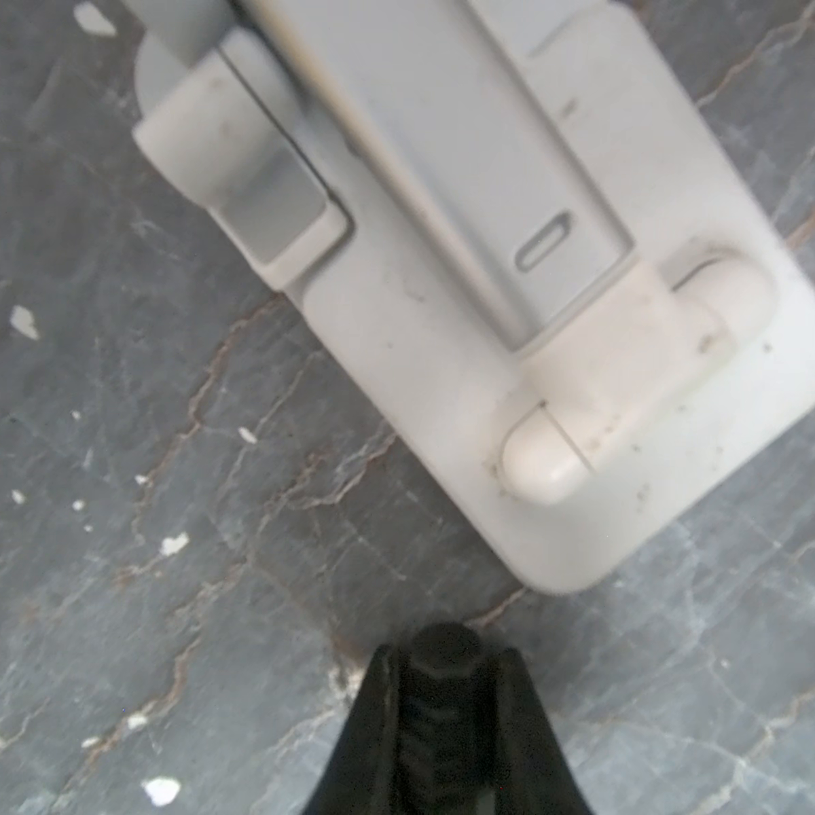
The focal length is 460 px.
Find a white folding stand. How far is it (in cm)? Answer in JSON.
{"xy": [459, 168], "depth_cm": 5.8}
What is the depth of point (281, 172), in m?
0.07
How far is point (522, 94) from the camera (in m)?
0.06
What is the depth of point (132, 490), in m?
0.09
